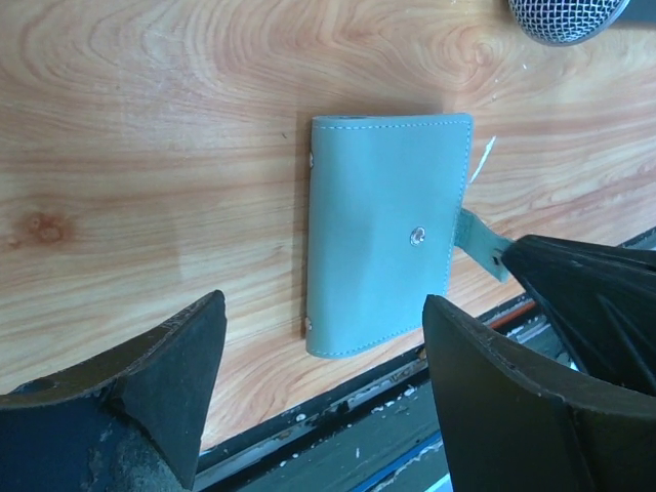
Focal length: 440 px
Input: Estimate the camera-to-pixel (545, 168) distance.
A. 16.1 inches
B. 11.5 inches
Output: B
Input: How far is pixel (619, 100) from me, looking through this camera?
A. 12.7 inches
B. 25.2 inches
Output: A
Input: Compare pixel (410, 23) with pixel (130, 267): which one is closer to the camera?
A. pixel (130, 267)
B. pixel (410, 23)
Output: A
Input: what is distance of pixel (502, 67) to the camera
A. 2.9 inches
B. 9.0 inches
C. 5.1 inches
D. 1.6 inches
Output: B
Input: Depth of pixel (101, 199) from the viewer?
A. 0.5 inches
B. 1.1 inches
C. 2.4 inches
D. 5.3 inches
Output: D
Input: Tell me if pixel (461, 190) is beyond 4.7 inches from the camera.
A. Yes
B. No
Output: A
